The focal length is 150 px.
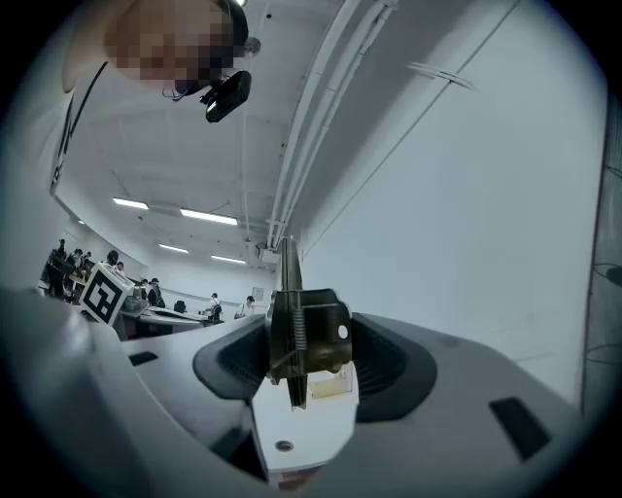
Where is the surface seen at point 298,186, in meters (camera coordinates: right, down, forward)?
(-0.159, -0.772, 1.789)

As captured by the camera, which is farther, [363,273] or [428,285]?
[363,273]

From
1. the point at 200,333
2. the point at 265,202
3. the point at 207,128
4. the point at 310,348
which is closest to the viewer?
the point at 200,333

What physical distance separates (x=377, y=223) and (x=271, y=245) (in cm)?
333.9

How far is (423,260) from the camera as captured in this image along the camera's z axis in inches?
21.21

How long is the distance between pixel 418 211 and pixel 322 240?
121.1cm

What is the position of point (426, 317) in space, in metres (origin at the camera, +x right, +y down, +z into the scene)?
(0.462, 0.285, 0.469)

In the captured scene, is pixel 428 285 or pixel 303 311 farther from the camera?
pixel 428 285

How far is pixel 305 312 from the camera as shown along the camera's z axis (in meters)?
0.096

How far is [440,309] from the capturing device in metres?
0.420

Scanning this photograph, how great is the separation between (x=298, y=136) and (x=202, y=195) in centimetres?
349.5

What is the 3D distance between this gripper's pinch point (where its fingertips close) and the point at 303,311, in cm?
1.4

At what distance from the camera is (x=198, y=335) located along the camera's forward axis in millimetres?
61

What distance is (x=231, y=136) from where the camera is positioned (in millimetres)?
2119

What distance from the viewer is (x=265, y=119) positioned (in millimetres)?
1921

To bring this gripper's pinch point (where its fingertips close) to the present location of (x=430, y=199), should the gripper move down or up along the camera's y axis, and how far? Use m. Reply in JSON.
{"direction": "up", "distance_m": 0.260}

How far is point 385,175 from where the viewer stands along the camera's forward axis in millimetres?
821

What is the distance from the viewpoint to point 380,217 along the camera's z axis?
837mm

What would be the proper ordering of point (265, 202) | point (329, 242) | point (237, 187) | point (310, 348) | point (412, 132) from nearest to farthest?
point (310, 348), point (412, 132), point (329, 242), point (237, 187), point (265, 202)

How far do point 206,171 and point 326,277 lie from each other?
3478 mm

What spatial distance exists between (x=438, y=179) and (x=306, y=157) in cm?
128.8

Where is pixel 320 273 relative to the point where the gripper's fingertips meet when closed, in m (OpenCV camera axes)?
(0.107, 0.252, 1.533)

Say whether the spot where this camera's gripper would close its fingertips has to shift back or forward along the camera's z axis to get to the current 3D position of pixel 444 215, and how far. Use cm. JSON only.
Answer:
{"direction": "forward", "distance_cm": 35.5}

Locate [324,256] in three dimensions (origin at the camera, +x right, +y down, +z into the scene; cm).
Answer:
(14.1, 10.5, 161.6)

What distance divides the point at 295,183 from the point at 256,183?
1.813 m

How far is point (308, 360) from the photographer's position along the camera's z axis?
0.290 feet

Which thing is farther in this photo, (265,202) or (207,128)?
(265,202)
